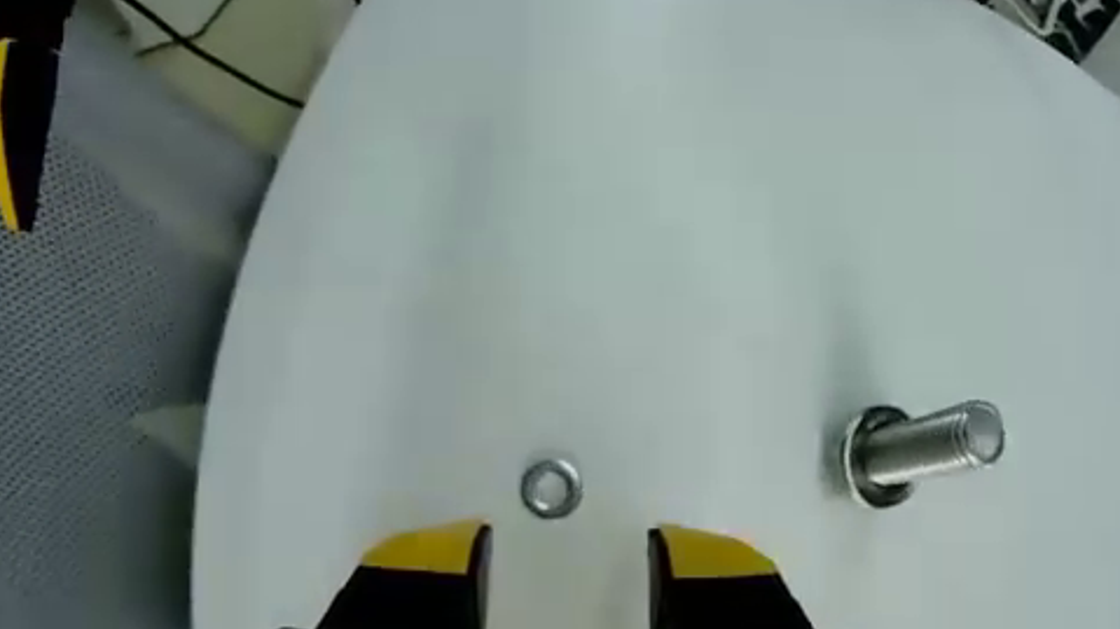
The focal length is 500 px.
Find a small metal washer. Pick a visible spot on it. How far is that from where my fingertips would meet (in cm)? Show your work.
Where the fingertips would meet: at (561, 543), depth ≈ 12.5 cm
Small metal washer: at (548, 485), depth ≈ 14.8 cm
Forward = object depth - fingertip depth = 14.8 - 12.5 = 2.3 cm
Right of the fingertips ≈ -0.4 cm
Down from the fingertips ≈ -1.0 cm
Straight-line distance = √(forward² + right² + down²) = √(2.3² + (-0.4)² + (-1.0)²) = 2.5 cm
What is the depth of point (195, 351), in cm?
17.3
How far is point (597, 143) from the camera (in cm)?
19.2
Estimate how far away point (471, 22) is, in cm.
22.6
